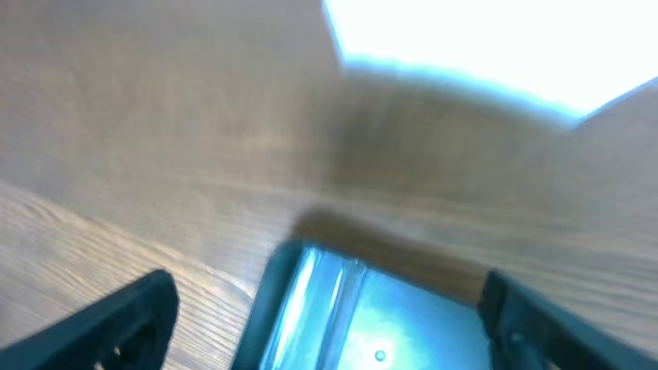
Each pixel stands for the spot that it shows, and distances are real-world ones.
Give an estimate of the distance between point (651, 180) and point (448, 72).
6.1 in
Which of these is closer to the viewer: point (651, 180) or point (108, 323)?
That's point (108, 323).
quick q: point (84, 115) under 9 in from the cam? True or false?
false
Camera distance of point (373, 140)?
The depth is 10.4 in.
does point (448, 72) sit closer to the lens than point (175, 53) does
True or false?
true
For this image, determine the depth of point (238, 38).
Estimated at 11.7 in.
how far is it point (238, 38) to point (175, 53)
The distance is about 2.5 in.
